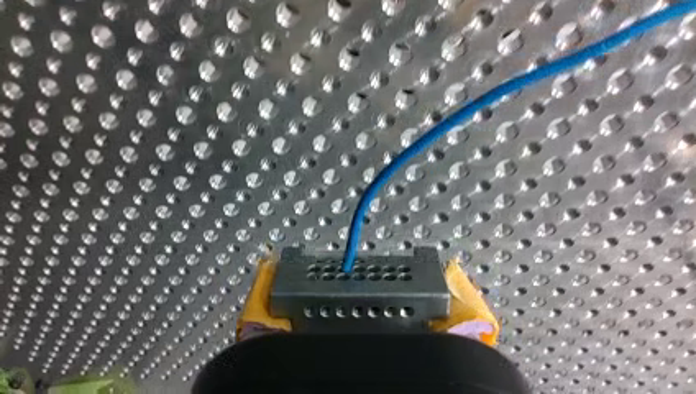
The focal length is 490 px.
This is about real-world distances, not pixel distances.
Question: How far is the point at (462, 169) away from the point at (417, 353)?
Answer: approximately 0.156 meters

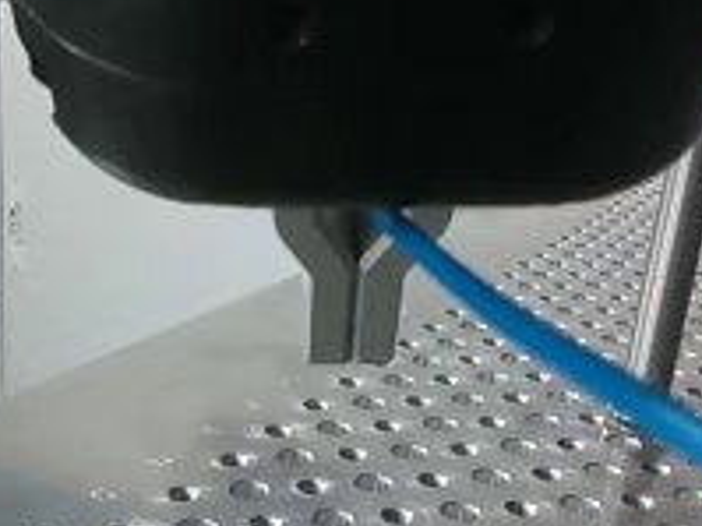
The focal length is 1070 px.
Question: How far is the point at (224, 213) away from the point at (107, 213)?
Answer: approximately 0.201 meters

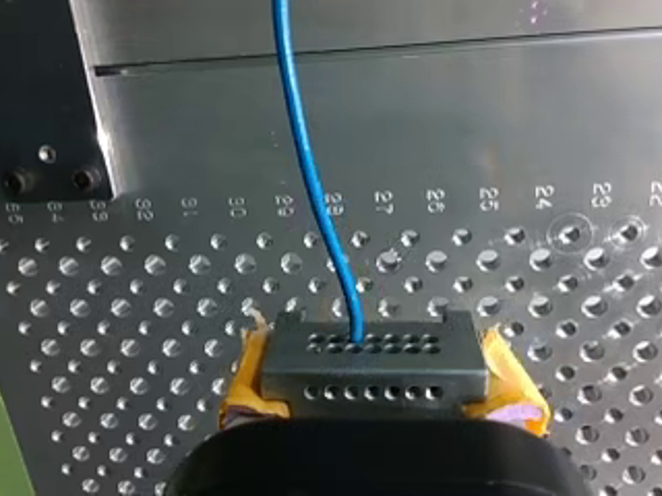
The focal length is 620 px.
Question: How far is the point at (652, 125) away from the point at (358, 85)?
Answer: approximately 0.104 meters

